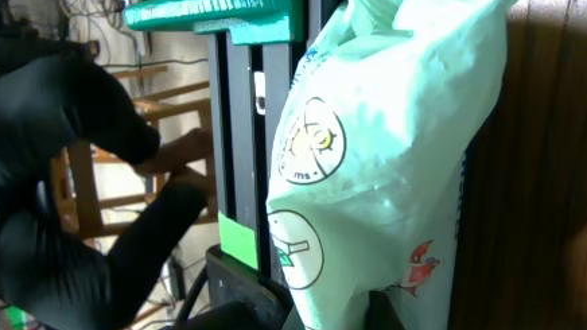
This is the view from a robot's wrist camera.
What's the camera depth reading for the surface at column 190, row 187?

Depth: 129.1 cm.

What's the camera depth reading for the green fixture at pixel column 232, row 6?

Depth: 11.9 cm.

What's the camera depth reading for the surface at column 307, row 247?

Depth: 7.6 cm.

What's the camera depth reading for the pale green pouch at pixel column 392, row 162?

Depth: 7.4 cm.

What's the camera depth reading for the surface at column 536, row 249?

Depth: 9.7 cm.

What's the camera depth reading for the surface at column 120, row 173?

Depth: 167.0 cm.

Looking from the camera, how much further away is the surface at column 93, row 208 than the surface at column 205, row 2?

Depth difference is 108.6 cm.

What distance is the surface at column 369, row 152 from the camera at?

About 7.5 cm from the camera.

